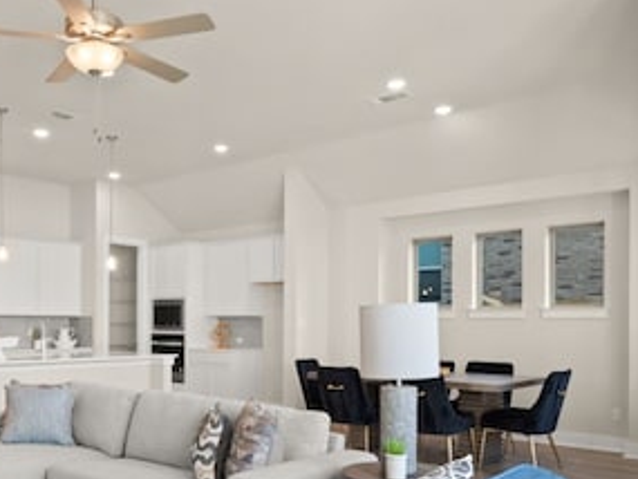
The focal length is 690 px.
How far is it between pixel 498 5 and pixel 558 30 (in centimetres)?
62

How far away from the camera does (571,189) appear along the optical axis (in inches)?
261

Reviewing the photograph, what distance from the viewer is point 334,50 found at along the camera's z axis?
515 cm

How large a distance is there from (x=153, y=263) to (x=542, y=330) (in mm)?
5250

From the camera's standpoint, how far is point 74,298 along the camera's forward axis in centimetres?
889

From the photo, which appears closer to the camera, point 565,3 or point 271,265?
point 565,3

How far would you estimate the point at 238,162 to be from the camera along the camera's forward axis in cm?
829

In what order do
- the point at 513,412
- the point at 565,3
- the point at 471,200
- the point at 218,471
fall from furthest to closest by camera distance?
the point at 471,200
the point at 513,412
the point at 565,3
the point at 218,471

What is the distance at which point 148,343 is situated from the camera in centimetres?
928

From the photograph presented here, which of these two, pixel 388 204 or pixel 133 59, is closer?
pixel 133 59

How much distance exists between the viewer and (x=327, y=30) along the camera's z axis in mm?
4808

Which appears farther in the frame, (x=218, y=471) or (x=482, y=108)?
(x=482, y=108)

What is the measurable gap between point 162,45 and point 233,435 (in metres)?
3.03

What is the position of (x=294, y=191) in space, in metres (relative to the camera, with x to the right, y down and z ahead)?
(-0.31, -0.52, 8.07)

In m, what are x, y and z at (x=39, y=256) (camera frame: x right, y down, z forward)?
(-3.60, 0.23, 8.54)

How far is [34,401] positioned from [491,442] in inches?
171

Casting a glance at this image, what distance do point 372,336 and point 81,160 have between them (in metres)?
6.31

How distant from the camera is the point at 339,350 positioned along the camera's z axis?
8.03 meters

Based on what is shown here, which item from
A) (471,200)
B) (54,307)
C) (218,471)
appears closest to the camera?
(218,471)

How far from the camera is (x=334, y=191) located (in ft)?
26.5

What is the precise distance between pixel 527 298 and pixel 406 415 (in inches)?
185

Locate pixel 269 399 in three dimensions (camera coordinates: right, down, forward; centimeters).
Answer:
(-64, 204, 847)

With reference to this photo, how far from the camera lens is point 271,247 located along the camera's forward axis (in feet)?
27.8
